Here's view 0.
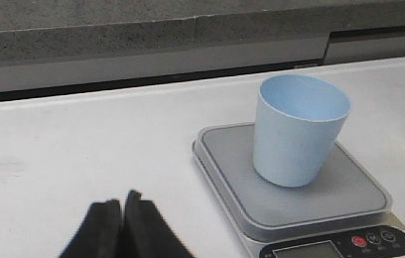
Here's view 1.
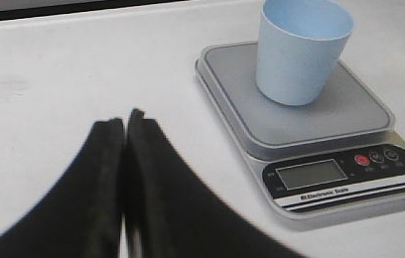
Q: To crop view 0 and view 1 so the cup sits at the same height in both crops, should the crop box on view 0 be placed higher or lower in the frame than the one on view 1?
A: lower
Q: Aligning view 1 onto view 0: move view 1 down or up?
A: down
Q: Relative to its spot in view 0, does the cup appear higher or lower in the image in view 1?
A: higher
